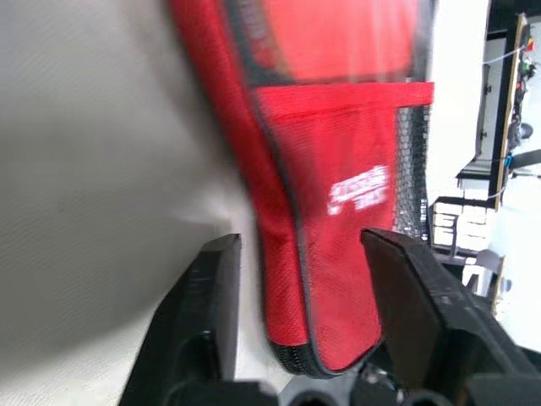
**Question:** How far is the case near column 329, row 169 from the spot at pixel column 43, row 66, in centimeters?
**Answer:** 9.1 cm

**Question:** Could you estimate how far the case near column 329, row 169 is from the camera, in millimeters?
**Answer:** 125 mm

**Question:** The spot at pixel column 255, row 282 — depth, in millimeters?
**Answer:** 129 mm

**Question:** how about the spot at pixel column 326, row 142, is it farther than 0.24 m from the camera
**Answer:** No

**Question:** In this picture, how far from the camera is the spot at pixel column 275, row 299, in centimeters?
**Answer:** 12.2 cm

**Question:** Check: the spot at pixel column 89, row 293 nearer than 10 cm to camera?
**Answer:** Yes

